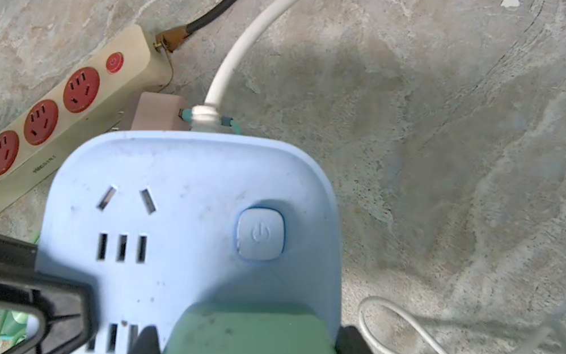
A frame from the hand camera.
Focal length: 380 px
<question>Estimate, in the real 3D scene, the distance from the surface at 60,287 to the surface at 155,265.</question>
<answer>Around 0.027 m</answer>
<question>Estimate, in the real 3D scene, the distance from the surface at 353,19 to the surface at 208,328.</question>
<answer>Around 0.221 m</answer>
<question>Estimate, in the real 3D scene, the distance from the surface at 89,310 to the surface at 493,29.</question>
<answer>Around 0.244 m</answer>
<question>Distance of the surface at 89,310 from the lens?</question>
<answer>Around 0.113 m</answer>
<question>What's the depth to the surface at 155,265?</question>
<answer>Around 0.119 m</answer>
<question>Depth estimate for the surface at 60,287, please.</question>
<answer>Around 0.109 m</answer>
